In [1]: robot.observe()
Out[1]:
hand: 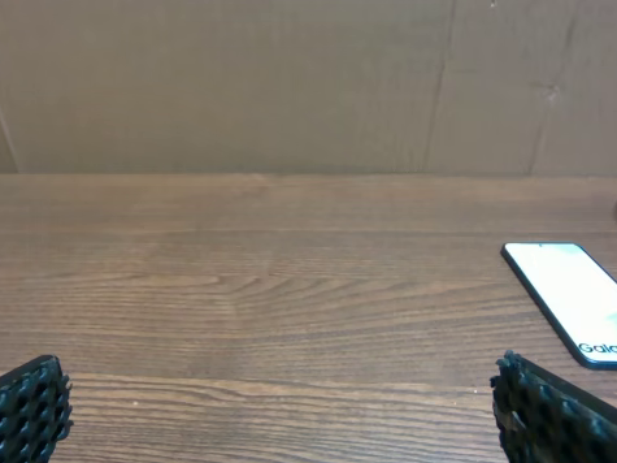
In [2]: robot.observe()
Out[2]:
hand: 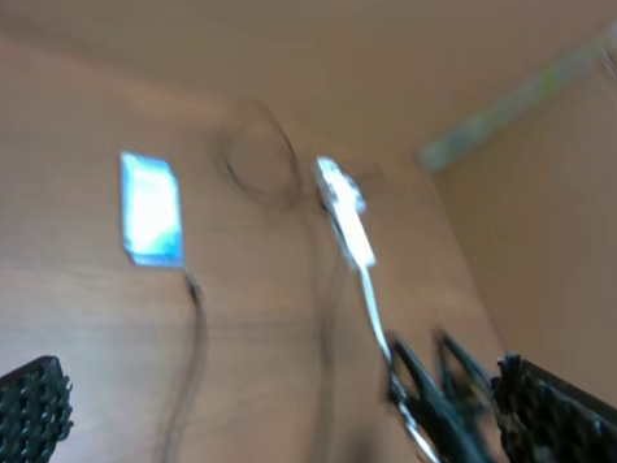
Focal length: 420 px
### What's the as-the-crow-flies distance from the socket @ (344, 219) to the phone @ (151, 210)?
Looks like 38 cm.

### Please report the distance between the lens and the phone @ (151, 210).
Looks like 57 cm.

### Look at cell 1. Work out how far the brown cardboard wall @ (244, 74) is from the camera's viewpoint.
The depth is 56 cm.

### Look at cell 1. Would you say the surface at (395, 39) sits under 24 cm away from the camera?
No.

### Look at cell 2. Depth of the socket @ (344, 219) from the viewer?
That's 82 cm.

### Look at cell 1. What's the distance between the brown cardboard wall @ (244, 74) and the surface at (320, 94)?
Around 10 cm.

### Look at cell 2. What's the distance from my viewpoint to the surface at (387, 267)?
The surface at (387, 267) sits about 88 cm away.

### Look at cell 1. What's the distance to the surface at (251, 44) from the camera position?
That's 54 cm.

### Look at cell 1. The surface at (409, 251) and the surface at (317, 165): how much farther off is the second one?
About 18 cm.

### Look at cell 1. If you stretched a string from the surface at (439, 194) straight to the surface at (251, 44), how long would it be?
approx 31 cm

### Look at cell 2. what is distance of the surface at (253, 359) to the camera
Roughly 59 cm from the viewpoint.

